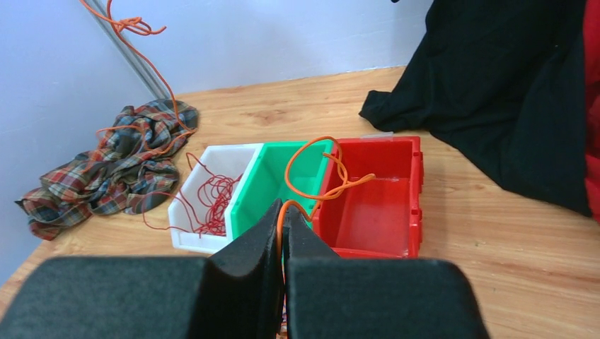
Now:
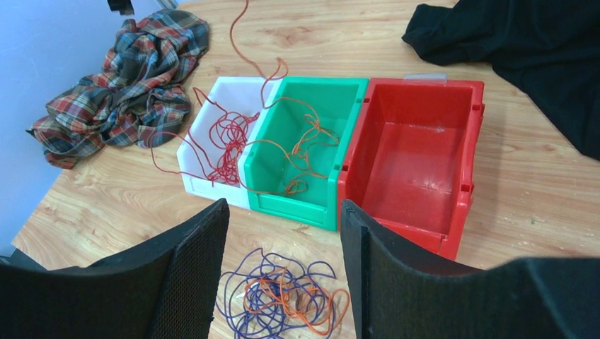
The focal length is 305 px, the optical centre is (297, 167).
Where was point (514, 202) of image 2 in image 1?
[460, 230]
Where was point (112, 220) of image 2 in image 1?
hidden
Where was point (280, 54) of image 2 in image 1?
[260, 131]
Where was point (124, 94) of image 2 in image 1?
[119, 165]
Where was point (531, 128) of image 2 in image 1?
[464, 173]
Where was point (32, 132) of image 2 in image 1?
[21, 202]
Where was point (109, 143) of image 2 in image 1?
[96, 211]
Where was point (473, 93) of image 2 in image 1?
[413, 145]
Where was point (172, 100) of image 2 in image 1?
[163, 170]
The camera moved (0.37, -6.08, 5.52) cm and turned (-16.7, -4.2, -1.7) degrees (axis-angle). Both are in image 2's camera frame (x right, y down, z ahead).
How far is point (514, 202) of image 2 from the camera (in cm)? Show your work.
Match in image 1: (460, 230)
Lens distortion: small
Corrected for the turn = (460, 230) rotated by (16.7, 4.2, 1.7) degrees = (486, 146)
Disparity in y = 146 - 202 = -56 px
Pixels from centre = 146 - 167 = -21 px
Depth = (focal length * move down - pixels from centre * move ahead) / disparity = (305 * (-6.08) - (-21) * 5.52) / (-56) = (-1854.4 - (-115.92)) / (-56) = -1738.48 / (-56) = 31.0 cm
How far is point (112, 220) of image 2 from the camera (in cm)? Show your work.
Match in image 1: hidden, so can't triangulate
Estimated depth ~ 52.7 cm
